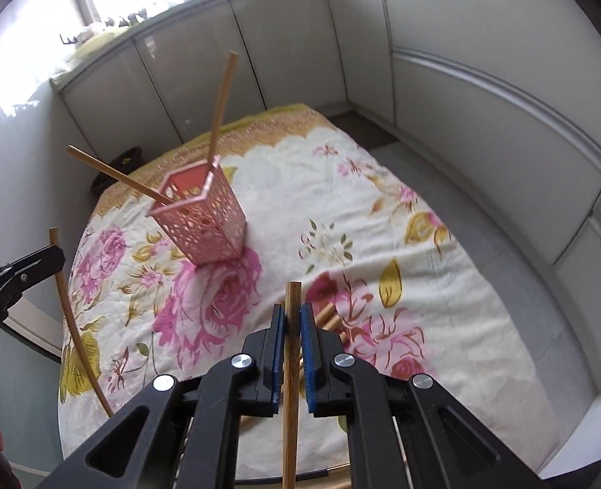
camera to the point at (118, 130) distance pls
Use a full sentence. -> The depth of the point at (118, 130) is 80.5cm.
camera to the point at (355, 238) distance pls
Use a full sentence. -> The depth of the point at (355, 238) is 27.7cm.
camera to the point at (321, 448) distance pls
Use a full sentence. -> The depth of the point at (321, 448) is 15.0cm.
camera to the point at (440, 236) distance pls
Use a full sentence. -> The depth of the point at (440, 236) is 24.9cm.
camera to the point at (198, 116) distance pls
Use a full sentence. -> The depth of the point at (198, 116) is 93.1cm.
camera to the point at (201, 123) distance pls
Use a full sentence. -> The depth of the point at (201, 123) is 96.2cm.
